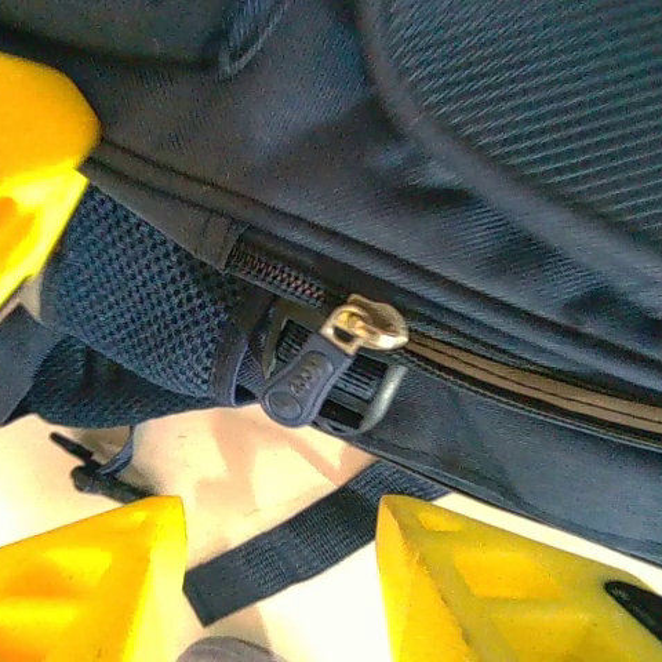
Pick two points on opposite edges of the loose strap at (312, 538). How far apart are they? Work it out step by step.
Physical size ≈ 2.5 cm
Endpoints: (298, 513), (329, 568)
Apparent size = √((329 - 298)² + (568 - 513)²) = 63 px
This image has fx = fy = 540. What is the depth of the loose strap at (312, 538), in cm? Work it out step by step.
Distance = focal length × physical size / apparent size = 540 × 2.5 / 63 = 21.4 cm
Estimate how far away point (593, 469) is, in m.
0.113
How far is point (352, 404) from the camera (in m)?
0.130
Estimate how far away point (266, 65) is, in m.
0.100
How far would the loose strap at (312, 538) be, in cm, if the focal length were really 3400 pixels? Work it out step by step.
Distance = focal length × physical size / apparent size = 3400 × 2.5 / 63 = 134.9 cm
